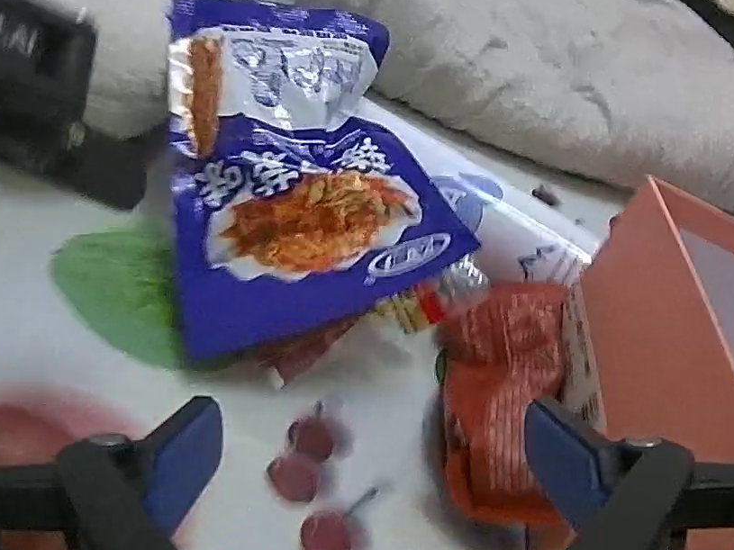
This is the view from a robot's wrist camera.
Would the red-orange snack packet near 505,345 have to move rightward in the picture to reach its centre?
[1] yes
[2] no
[2]
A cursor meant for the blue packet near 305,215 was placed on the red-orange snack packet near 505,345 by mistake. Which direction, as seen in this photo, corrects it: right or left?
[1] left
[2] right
[1]
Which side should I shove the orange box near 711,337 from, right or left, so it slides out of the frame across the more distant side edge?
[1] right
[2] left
[1]
